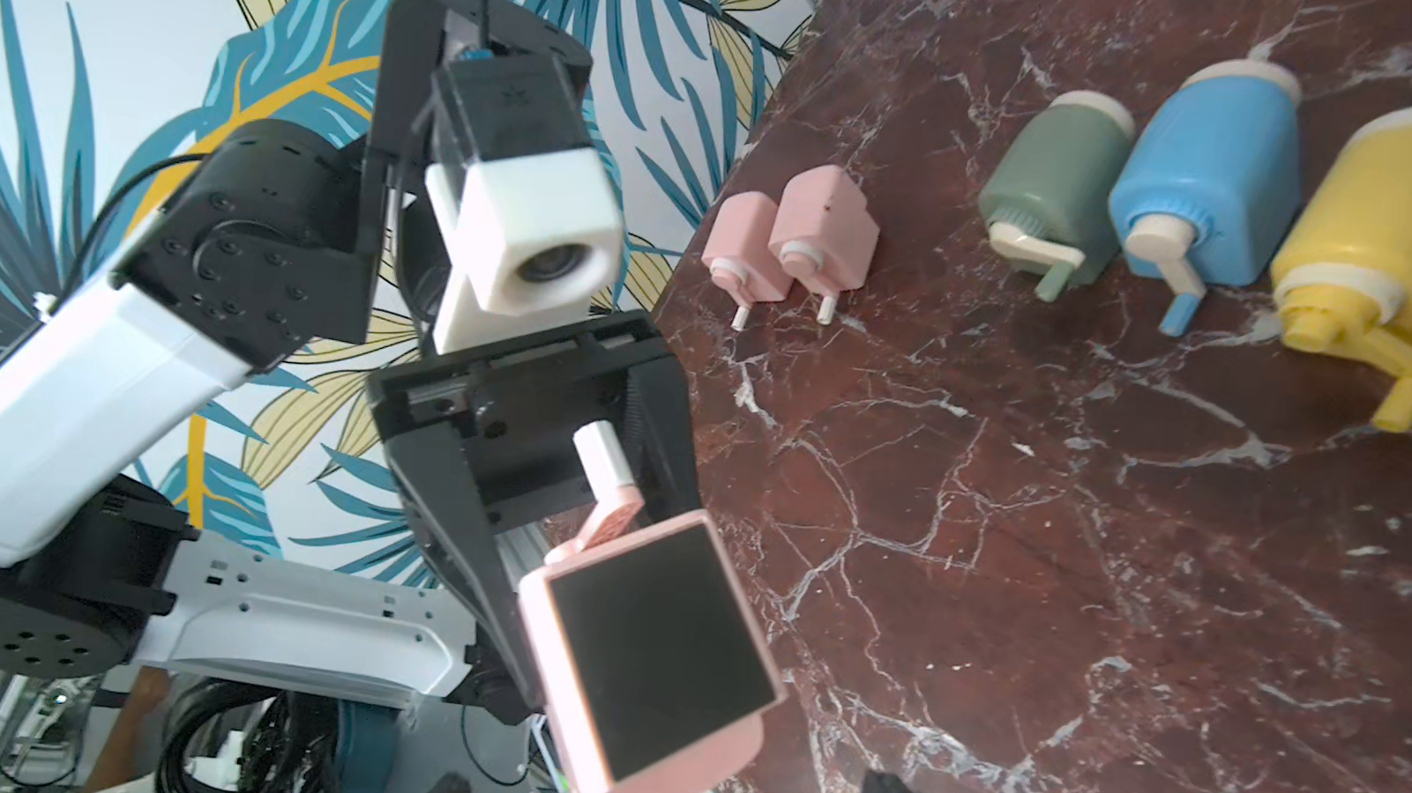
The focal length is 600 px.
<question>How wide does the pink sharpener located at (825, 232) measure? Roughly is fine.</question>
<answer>roughly 8 centimetres</answer>
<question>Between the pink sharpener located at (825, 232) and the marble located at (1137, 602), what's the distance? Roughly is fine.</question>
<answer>roughly 30 centimetres</answer>
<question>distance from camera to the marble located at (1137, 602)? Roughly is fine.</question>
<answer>roughly 30 centimetres</answer>
